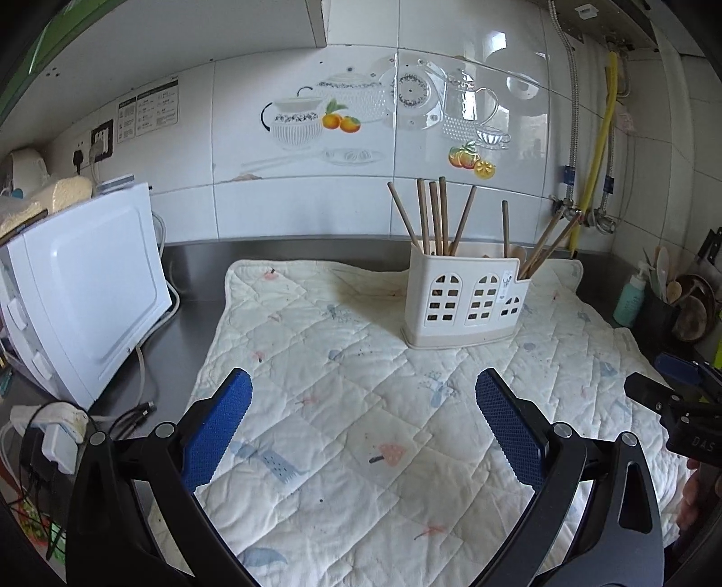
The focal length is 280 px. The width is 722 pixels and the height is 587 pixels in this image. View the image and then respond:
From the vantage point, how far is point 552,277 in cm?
53.3

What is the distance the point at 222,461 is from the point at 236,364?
0.151 metres

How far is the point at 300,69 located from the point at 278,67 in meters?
0.041

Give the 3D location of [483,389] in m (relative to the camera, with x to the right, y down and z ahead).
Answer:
(0.050, 0.041, 0.104)

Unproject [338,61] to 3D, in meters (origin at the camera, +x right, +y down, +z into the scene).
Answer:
(-0.044, -0.392, 0.350)

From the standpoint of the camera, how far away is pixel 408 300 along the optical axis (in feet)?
1.312

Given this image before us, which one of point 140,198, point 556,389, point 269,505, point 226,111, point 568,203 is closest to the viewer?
point 269,505

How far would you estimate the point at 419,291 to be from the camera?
0.357 metres

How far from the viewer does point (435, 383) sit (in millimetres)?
330

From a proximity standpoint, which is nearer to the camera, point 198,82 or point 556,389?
point 556,389

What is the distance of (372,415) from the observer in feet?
0.933

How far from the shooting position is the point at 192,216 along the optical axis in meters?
0.453

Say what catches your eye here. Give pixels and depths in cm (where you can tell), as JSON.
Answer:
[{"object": "white boxy appliance", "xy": [85, 289]}, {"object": "steel bench", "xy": [194, 276], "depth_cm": 49.3}]

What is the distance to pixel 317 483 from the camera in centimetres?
20.7

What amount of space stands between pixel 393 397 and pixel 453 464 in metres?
0.109

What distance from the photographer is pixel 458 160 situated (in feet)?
1.469

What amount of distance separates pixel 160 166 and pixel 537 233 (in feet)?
2.638

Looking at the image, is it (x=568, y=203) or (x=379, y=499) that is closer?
(x=379, y=499)
